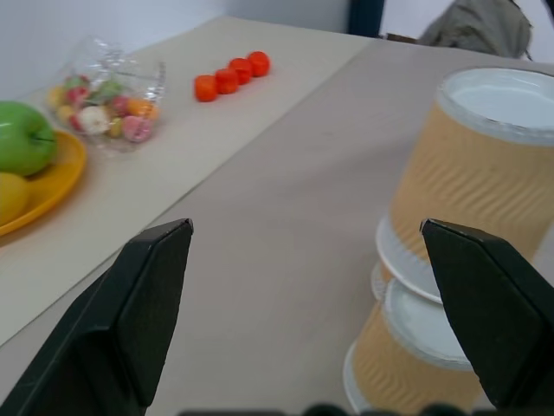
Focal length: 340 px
(1) Who's farther from the camera here, the surface at (x=157, y=293) or the top cup at (x=486, y=169)?
A) the top cup at (x=486, y=169)
B) the surface at (x=157, y=293)
Solution: A
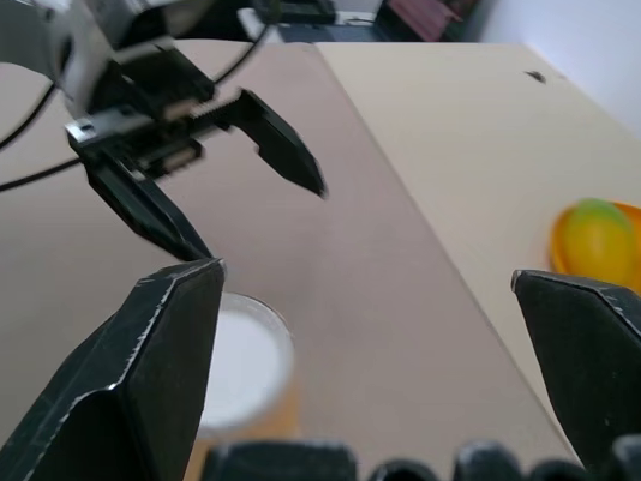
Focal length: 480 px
(2) Who's farther from the camera here, the surface at (x=125, y=148) or the surface at (x=633, y=404)?
A) the surface at (x=633, y=404)
B) the surface at (x=125, y=148)
Solution: B
